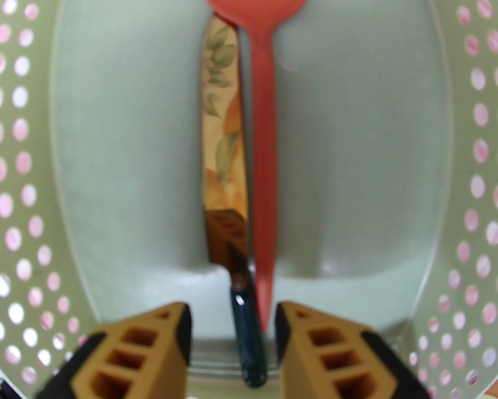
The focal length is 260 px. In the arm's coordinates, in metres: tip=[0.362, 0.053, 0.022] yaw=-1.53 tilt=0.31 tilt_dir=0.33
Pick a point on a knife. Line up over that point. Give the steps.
Knife: at (225, 204)
Where the gripper would land: (242, 299)
Gap right in the picture ≈ -0.005 m
Gap up in the picture ≈ 0.041 m
Picture right, in the arm's axes = (cos(yaw), sin(yaw)) = (cos(-1.53), sin(-1.53)) = (0.041, -0.999)
Picture up, in the arm's axes = (-sin(yaw), cos(yaw)) = (0.999, 0.041)
Move = gap right · picture right + gap up · picture up = -0.005 · (0.041, -0.999) + 0.041 · (0.999, 0.041) = (0.041, 0.007) m
New position = tip + move = (0.362, 0.053) + (0.041, 0.007) = (0.403, 0.060) m
Distance to move = √(0.041² + 0.007²) = 0.042 m
Lined up before the move (within 0.02 m)? 0.042 ≥ 0.02, so no
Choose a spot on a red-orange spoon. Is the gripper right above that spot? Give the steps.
Red-orange spoon: at (260, 17)
Where the gripper would land: (242, 299)
Gap right in the picture ≈ 0.007 m
Gap up in the picture ≈ 0.108 m
Picture right, in the arm's axes = (cos(yaw), sin(yaw)) = (cos(-1.53), sin(-1.53)) = (0.041, -0.999)
Picture up, in the arm's axes = (-sin(yaw), cos(yaw)) = (0.999, 0.041)
Move = gap right · picture right + gap up · picture up = 0.007 · (0.041, -0.999) + 0.108 · (0.999, 0.041) = (0.108, -0.003) m
New position = tip + move = (0.362, 0.053) + (0.108, -0.003) = (0.470, 0.050) m
Distance to move = √(0.108² + (-0.003)²) = 0.108 m
Lined up (within 0.02 m)? 0.108 ≥ 0.02, so no
